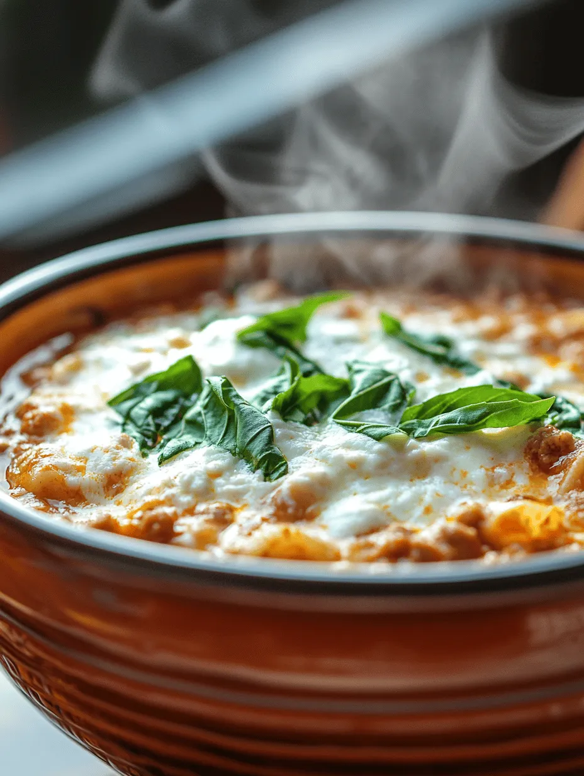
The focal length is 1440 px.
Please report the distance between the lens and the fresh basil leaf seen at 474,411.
39.5 cm, roughly.

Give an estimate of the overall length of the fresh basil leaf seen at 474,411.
I'd guess 4.2 cm.

